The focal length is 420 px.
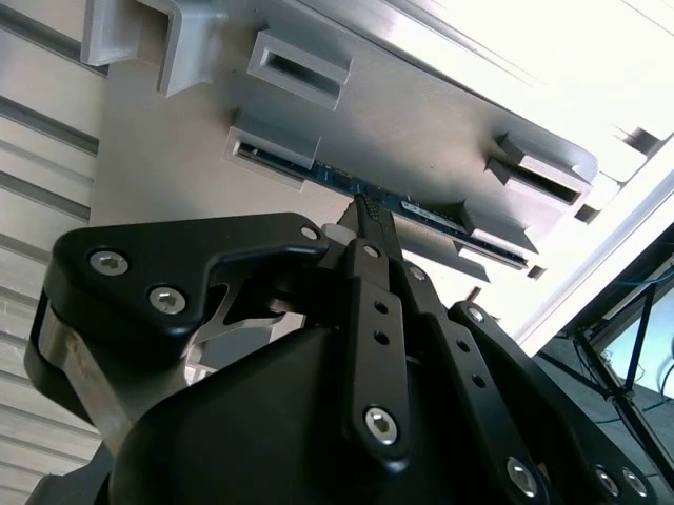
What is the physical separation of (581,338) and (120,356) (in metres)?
1.298

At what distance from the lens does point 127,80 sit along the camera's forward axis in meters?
0.177

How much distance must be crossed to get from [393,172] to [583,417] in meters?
0.128

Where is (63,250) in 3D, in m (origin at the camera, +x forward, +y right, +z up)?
(0.074, -0.049, 0.000)

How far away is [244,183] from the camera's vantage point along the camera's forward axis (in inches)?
7.86

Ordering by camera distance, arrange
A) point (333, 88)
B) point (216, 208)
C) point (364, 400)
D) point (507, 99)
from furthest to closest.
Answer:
point (216, 208)
point (507, 99)
point (333, 88)
point (364, 400)

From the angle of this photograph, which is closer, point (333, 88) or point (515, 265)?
point (333, 88)

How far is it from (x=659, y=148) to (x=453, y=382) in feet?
0.587

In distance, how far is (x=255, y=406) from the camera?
0.067m

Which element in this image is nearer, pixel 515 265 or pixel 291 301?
pixel 291 301

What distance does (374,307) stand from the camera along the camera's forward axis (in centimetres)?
9.5

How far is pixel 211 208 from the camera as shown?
0.681 feet

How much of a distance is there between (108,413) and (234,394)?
2.2 cm

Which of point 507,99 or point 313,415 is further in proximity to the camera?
point 507,99

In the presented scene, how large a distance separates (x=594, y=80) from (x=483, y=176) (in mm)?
58

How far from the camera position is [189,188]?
0.664 feet

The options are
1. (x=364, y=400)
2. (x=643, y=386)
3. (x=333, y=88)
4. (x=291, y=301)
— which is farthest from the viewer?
(x=643, y=386)

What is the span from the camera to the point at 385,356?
8.2 cm

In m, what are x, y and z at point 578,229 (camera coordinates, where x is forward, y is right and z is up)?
(0.212, 0.124, 0.010)

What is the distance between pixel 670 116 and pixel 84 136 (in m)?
0.268

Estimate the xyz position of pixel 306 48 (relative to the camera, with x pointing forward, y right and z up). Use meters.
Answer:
(0.149, -0.010, 0.072)

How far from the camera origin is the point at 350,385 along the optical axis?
71 millimetres

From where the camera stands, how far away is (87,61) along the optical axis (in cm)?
13.6
